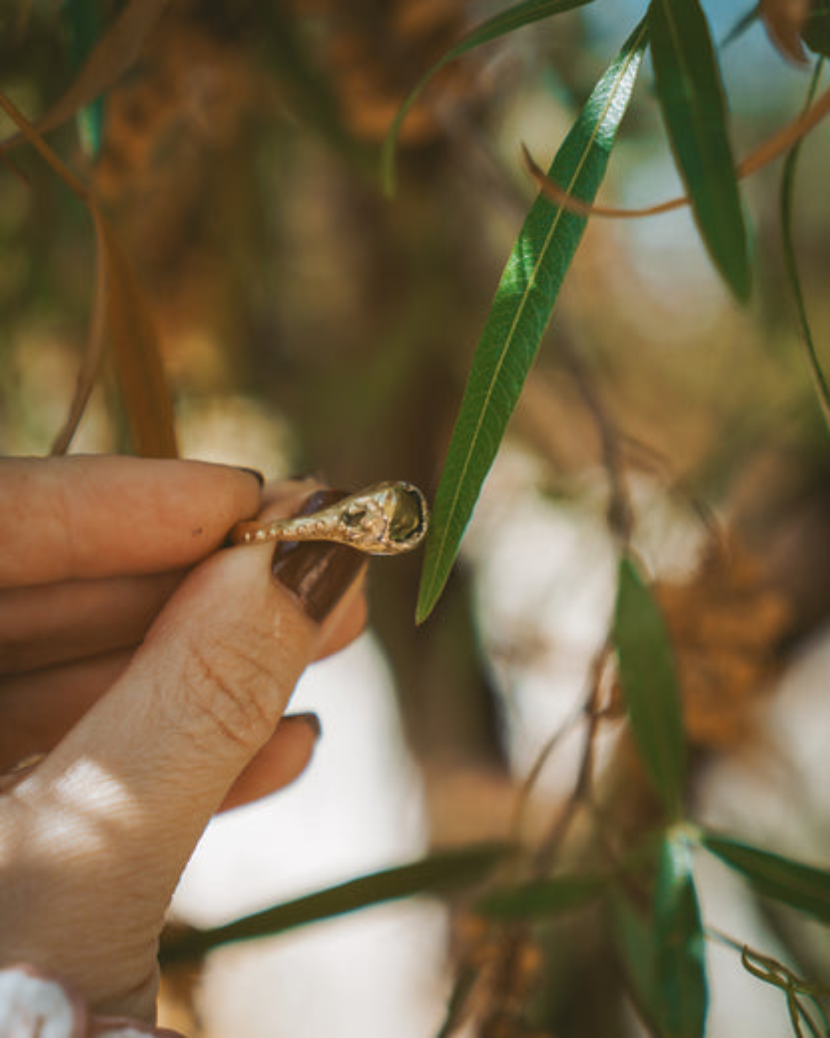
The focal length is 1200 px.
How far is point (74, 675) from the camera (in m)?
0.170
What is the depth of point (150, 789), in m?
0.134
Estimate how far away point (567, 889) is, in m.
0.179
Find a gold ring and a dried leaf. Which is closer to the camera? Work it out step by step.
Gold ring: at (354, 521), depth ≈ 14.3 cm
Dried leaf: at (136, 350), depth ≈ 17.1 cm
Depths: 14.3 < 17.1
Closer: gold ring
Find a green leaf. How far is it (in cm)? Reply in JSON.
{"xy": [525, 316], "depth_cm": 12.9}
